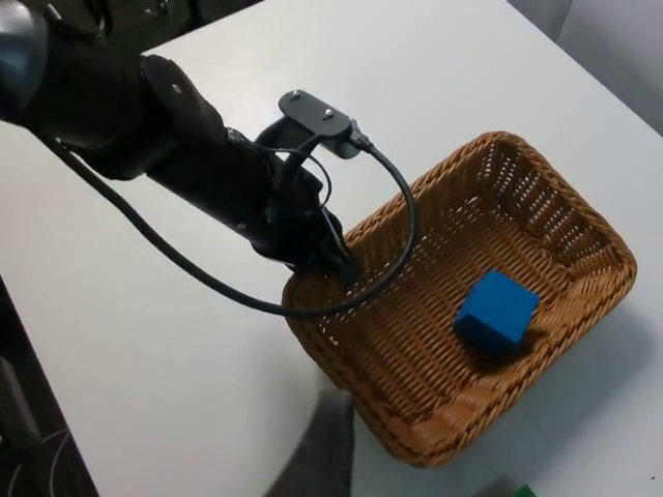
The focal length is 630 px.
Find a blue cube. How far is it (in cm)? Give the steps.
Pixel: (497, 311)
Edge pixels: (477, 348), (515, 281)
Size in the image = sqrt((515 - 477)^2 + (348 - 281)^2) = 77 px
Physical size: about 7.4 cm
Depth = focal length * physical size / size in the image = 630 * 7.4 / 77 = 60.5 cm
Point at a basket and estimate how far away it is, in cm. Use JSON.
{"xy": [580, 206], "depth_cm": 60.4}
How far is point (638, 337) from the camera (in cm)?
61.1
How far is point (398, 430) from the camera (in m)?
0.500
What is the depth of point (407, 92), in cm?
76.1
